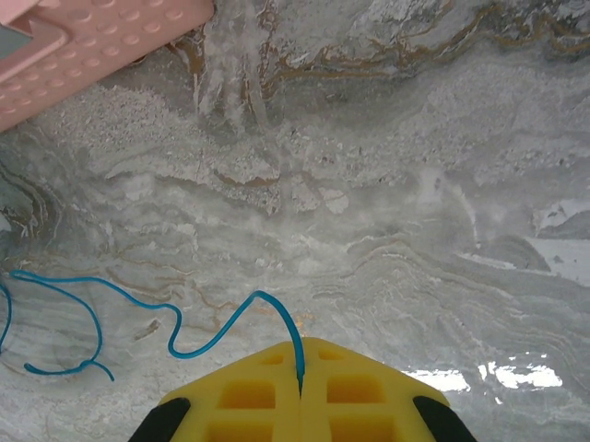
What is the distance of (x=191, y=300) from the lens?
8.62 inches

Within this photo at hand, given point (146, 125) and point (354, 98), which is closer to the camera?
point (354, 98)

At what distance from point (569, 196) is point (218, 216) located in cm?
17.2

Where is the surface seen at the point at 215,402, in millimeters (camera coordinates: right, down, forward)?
(-14, 32, 63)

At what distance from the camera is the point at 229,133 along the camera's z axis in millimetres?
203

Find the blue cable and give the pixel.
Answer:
(224, 331)

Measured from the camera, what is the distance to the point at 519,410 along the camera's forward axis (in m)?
0.17

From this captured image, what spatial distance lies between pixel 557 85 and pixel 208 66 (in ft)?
0.56

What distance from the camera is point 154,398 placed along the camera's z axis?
0.767ft

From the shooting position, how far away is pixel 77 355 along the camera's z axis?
0.828ft

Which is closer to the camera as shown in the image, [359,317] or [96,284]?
[359,317]

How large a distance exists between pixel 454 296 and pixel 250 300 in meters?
0.11

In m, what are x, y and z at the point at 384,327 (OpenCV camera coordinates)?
(0.045, 0.054, 0.183)

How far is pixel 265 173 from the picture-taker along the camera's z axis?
0.20m

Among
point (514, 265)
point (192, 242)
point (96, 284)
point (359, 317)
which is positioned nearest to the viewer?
point (514, 265)

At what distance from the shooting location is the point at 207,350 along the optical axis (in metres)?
0.22

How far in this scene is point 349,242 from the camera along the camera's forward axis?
18.6 centimetres

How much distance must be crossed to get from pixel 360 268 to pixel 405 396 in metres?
0.12
